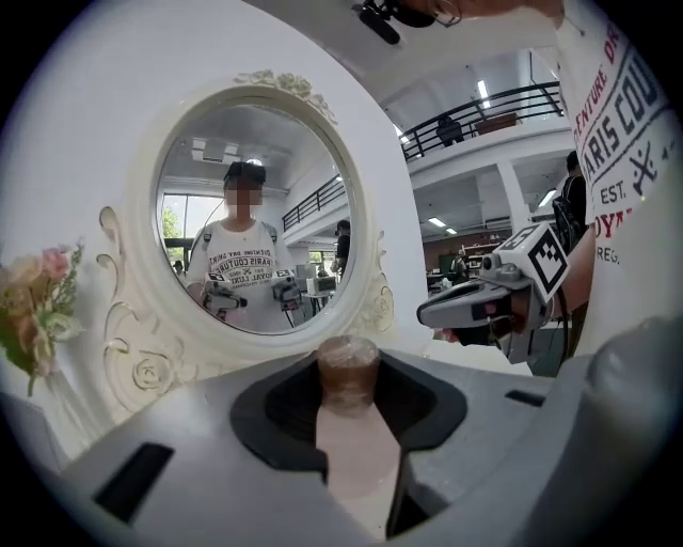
Depth reading at the small container near (x=349, y=368)? (Unit: centimeters) -> Roughly 8.5 cm
Measure how far the small container near (x=349, y=368) and pixel (x=422, y=270) are from each other. (Unit: centimeters) -> Roughly 85.3 cm
Hey, which is nearer the camera, pixel (x=221, y=323) or pixel (x=422, y=270)? -> Pixel (x=221, y=323)
